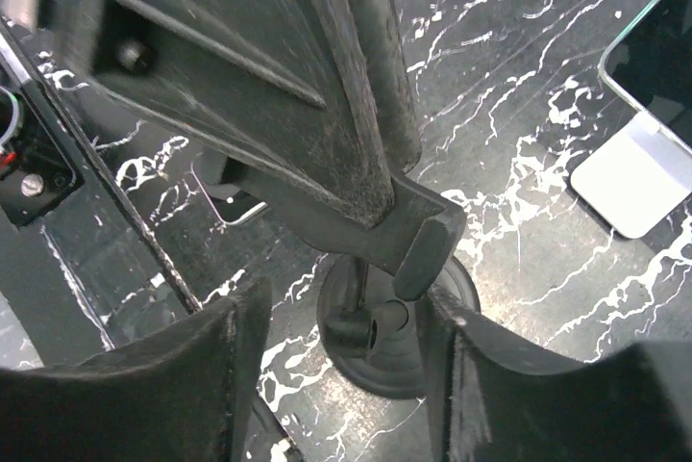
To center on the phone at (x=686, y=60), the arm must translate right.
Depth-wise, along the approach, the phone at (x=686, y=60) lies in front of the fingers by 14.2 cm.
